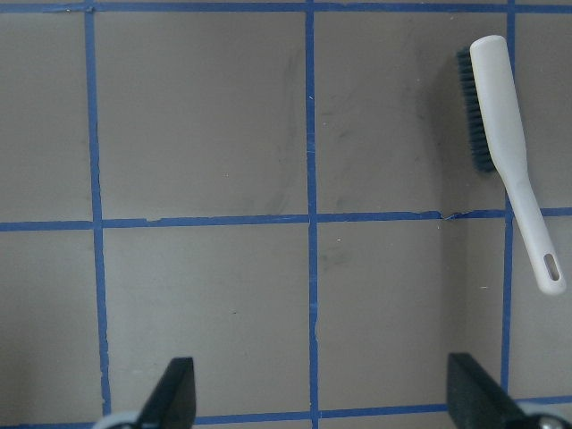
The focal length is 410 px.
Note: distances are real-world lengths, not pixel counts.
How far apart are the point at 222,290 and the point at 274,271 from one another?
0.211 feet

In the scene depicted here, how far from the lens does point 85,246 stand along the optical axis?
0.47 metres

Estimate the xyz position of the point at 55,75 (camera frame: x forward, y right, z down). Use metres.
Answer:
(0.455, -0.260, -0.151)

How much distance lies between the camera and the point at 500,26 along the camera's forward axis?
48.1 cm

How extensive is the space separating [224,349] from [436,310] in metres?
0.26

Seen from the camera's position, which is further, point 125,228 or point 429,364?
point 429,364

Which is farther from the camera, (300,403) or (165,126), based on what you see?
(300,403)

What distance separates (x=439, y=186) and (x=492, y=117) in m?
0.10

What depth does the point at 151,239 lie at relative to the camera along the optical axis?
0.47 metres

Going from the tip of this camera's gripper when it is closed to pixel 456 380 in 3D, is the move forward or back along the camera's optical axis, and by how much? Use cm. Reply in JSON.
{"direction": "back", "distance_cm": 2.2}

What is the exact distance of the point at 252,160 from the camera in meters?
0.47

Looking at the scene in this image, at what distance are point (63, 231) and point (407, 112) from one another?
418mm

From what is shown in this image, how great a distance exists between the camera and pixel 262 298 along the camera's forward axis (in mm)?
488

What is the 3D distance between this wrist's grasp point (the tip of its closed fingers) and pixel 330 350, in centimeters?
35.7

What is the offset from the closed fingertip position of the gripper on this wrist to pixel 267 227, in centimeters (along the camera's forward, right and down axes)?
(32.3, -3.9, -4.2)

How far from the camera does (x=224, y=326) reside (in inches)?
19.20

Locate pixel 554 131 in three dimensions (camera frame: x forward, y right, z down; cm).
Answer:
(49.4, 31.6, -9.6)

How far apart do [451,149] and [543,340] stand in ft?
0.87

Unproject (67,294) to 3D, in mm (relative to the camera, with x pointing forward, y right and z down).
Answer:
(473, -257, 95)

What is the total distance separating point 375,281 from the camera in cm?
49.5

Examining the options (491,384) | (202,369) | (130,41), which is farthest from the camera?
(202,369)

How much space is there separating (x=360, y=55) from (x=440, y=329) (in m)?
0.34

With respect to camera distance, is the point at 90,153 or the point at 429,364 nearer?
the point at 90,153

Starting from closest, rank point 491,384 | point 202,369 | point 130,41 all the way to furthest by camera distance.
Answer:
point 491,384 → point 130,41 → point 202,369

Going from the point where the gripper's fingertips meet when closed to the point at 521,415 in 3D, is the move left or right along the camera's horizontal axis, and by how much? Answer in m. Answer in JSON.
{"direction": "right", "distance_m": 0.051}

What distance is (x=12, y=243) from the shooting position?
1.527 ft

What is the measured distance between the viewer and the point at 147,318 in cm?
48.1
